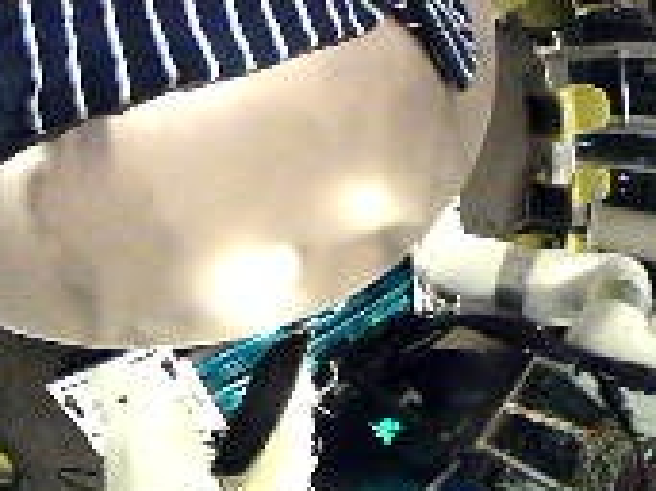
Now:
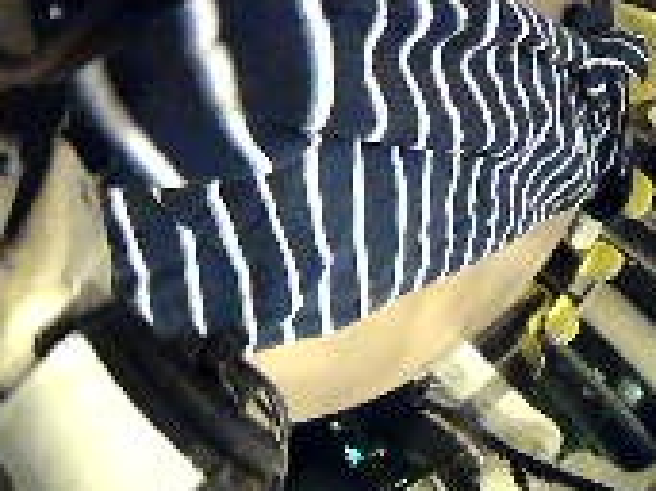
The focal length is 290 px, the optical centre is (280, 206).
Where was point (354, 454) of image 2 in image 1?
[386, 427]
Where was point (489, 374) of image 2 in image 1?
[501, 249]
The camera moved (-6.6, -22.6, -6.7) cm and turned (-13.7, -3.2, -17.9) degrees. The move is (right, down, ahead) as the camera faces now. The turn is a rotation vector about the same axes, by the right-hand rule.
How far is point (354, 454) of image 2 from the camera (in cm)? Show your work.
In image 1: (386, 427)
Lens distortion: too large to triangulate
Depth ≈ 41.9 cm
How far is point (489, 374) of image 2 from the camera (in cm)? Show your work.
In image 1: (501, 249)
Lens distortion: too large to triangulate
Depth ≈ 39.6 cm
